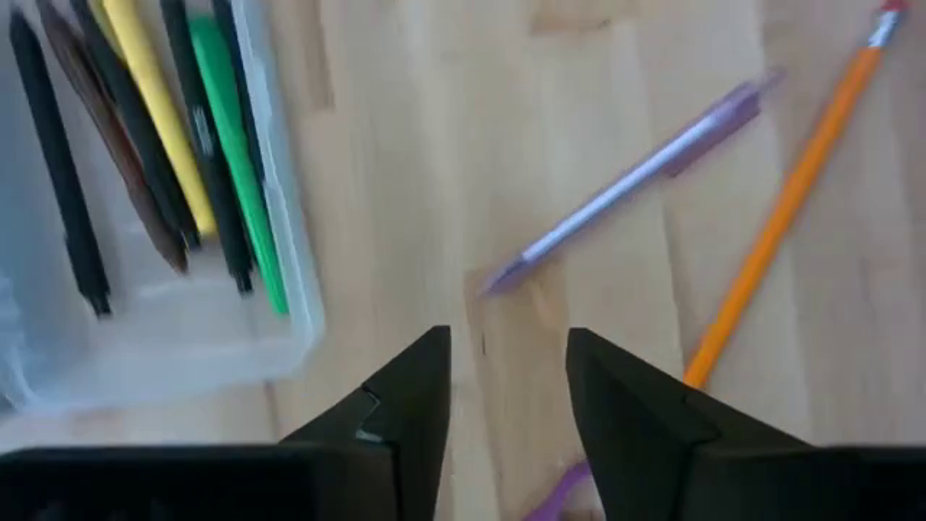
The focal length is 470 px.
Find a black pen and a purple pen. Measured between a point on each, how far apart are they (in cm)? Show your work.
Black pen: at (26, 48), depth ≈ 21.5 cm
Purple pen: at (731, 113), depth ≈ 20.9 cm
Difference across the image ≈ 32.4 cm
Depth difference = 21.5 - 20.9 = 0.6 cm
Distance = sqrt(difference across the image^2 + depth difference^2) = sqrt(32.4^2 + 0.6^2) = 32.4 cm
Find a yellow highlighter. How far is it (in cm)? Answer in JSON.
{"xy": [152, 80], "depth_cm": 20.7}
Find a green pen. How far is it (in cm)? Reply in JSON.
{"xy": [213, 58], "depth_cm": 20.3}
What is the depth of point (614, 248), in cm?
21.9
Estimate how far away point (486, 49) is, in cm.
20.6
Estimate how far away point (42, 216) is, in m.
0.220
